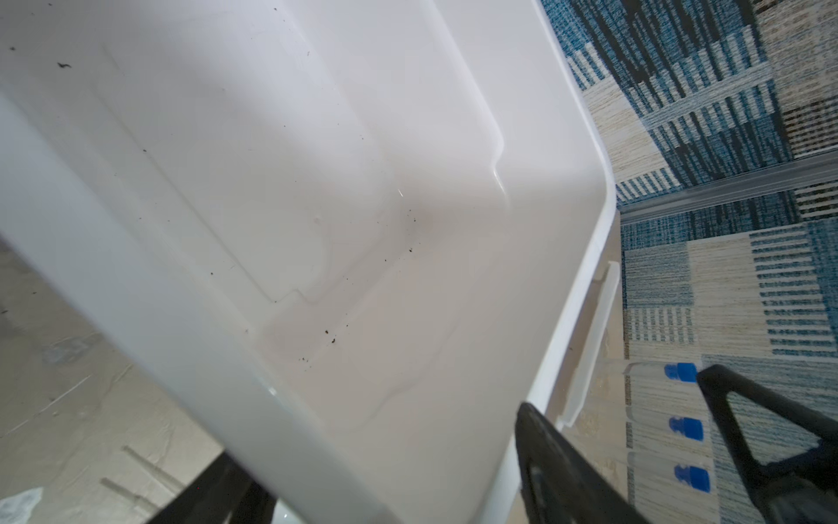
Laterally, the large white bin located at (277, 171) lies away from the gripper tips by 9.6 cm left.
The fingertips would come level with the large white bin located at (277, 171) after a forward move of 17.6 cm.
